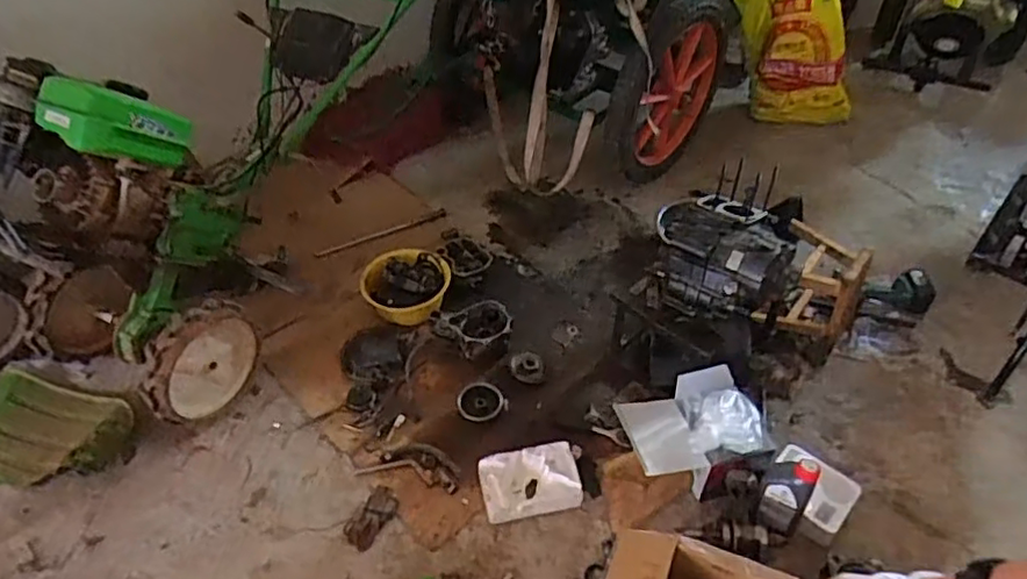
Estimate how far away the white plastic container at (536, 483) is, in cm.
163.8
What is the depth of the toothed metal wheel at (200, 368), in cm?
170.5
